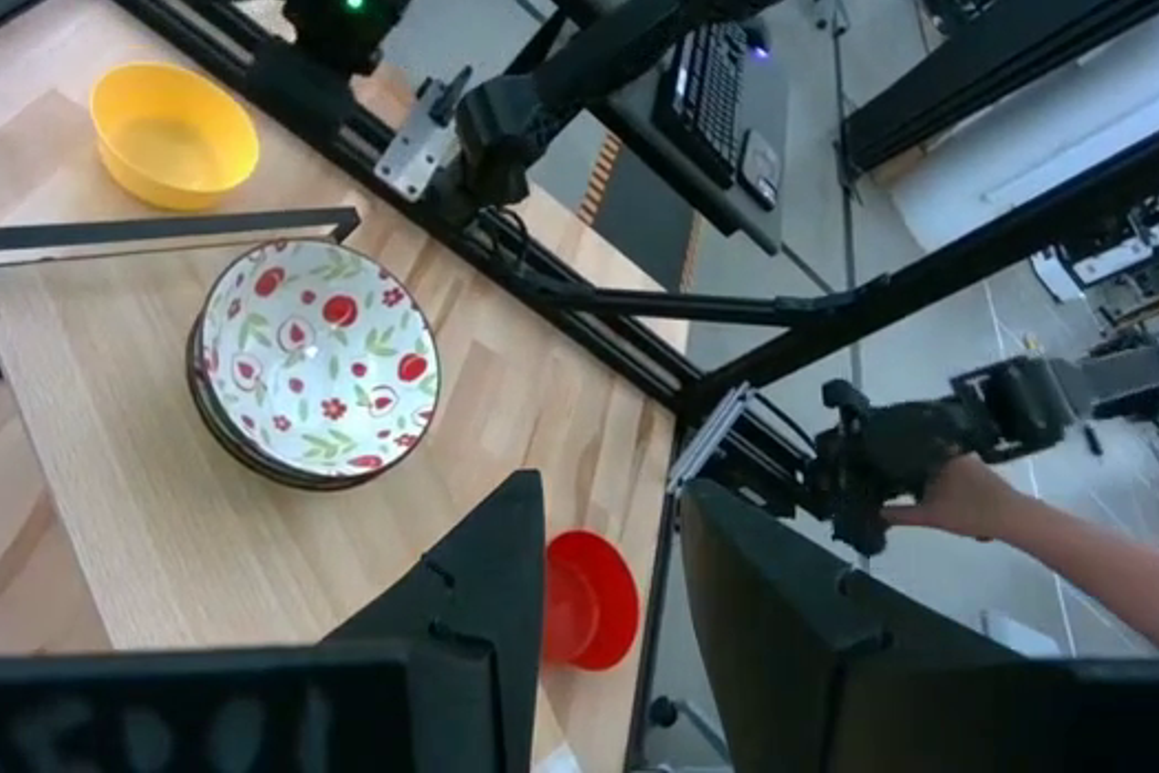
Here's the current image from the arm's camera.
> Distance of the patterned bowl at 319,356 from the lens, in m? A rough figure will do. Number only.
0.39
> Determine the physical width of the patterned bowl at 319,356. In m, please. A rough figure will do. Number only.
0.12
> Depth of the keyboard from the viewer, in m? A rough figure will do. Number only.
1.01
